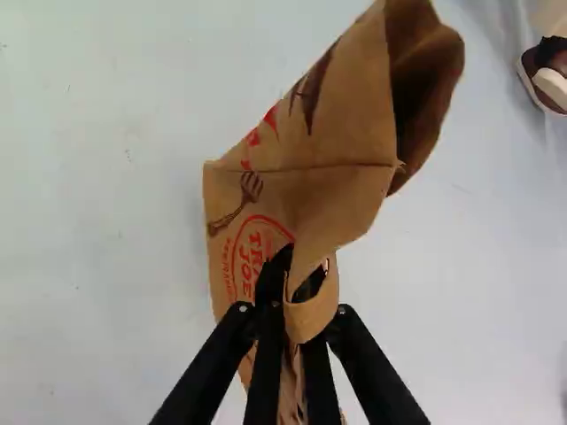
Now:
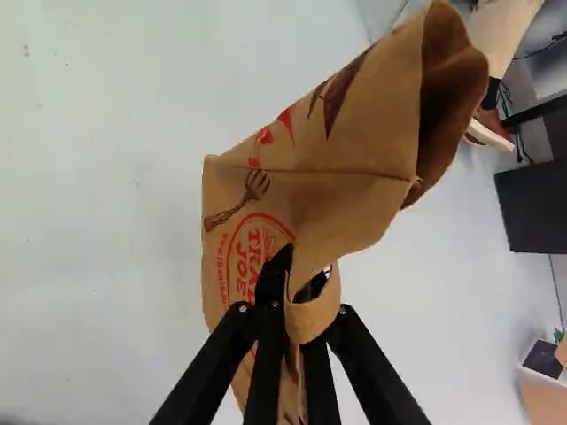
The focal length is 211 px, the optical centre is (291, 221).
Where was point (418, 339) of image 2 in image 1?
[467, 349]
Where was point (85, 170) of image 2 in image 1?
[57, 131]
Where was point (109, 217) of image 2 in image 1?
[90, 193]
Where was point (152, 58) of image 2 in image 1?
out of view
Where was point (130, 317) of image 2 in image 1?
[122, 320]
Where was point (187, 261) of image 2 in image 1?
[190, 252]
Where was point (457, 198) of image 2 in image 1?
[525, 179]
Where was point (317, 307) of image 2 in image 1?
moved
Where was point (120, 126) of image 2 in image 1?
[100, 71]
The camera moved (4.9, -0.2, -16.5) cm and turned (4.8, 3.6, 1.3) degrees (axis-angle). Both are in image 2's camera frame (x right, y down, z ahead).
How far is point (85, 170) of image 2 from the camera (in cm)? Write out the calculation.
Match in image 1: (57, 131)
Lens distortion: too large to triangulate
Depth ≈ 58.0 cm
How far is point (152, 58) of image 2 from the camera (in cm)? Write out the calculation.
Match in image 1: out of view, so can't triangulate
Depth ≈ 65.2 cm
